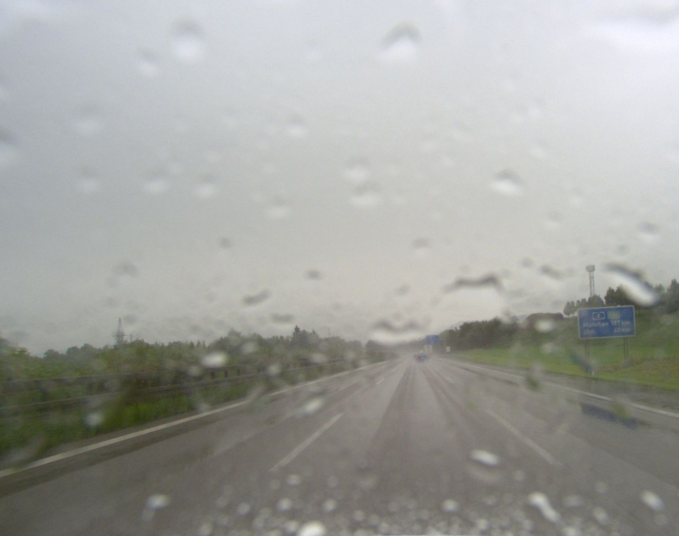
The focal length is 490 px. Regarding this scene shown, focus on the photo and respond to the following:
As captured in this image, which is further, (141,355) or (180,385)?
(180,385)

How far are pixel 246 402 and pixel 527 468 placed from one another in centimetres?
1190

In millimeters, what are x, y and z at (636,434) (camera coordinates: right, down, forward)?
(18391, 9970, 27227)

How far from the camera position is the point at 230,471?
6.24 metres

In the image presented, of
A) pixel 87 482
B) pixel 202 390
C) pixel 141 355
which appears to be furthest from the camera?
pixel 202 390

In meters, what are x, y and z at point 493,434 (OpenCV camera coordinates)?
(2.74, 2.89, 8.16)

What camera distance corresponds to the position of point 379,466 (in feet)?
20.4

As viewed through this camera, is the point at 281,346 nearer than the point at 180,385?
No

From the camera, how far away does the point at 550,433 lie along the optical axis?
28622 mm

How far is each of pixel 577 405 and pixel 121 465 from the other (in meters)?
28.6

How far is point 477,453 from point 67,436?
7.42 m

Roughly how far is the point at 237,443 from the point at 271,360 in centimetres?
1705

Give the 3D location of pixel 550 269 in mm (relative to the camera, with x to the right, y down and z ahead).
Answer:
(13502, 42, 30255)

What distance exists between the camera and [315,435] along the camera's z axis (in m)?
8.77

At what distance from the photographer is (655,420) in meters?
26.6

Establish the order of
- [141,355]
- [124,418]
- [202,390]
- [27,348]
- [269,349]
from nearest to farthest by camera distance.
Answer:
[27,348], [124,418], [141,355], [202,390], [269,349]

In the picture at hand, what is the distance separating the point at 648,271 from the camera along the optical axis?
2810cm

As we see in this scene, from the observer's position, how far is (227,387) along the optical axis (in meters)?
17.7

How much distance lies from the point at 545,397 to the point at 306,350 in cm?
1574

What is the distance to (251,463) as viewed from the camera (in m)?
6.80

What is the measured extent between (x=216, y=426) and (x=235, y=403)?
5.18 meters

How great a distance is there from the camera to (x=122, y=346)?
539 inches

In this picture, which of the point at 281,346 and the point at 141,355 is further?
the point at 281,346
